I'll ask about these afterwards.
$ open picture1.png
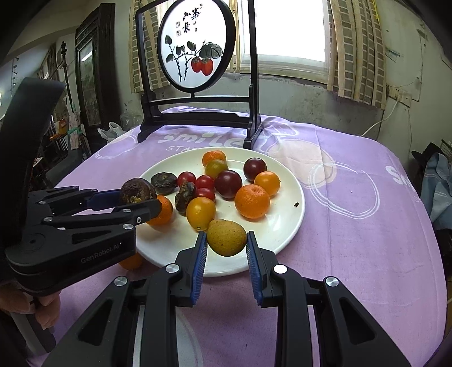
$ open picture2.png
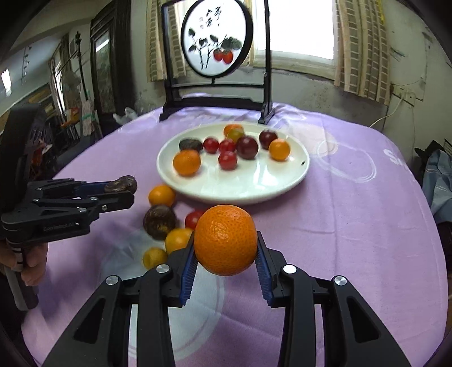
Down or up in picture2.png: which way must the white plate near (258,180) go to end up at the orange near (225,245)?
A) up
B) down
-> B
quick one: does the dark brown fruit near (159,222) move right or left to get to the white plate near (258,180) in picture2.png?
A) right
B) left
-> A
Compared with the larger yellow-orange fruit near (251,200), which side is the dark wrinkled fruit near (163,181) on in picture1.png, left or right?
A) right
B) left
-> B
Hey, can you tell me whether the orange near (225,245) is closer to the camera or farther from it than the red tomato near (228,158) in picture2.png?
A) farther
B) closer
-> B
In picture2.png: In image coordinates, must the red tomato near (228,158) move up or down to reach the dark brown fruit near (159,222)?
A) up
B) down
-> B
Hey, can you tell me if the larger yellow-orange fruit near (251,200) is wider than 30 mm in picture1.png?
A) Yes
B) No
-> A
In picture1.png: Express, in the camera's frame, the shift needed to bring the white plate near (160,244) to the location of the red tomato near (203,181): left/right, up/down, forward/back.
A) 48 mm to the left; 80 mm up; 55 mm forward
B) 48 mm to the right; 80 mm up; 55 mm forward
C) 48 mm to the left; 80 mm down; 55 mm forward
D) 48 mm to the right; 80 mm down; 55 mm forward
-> B
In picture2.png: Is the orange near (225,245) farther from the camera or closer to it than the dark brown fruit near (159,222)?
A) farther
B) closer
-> B
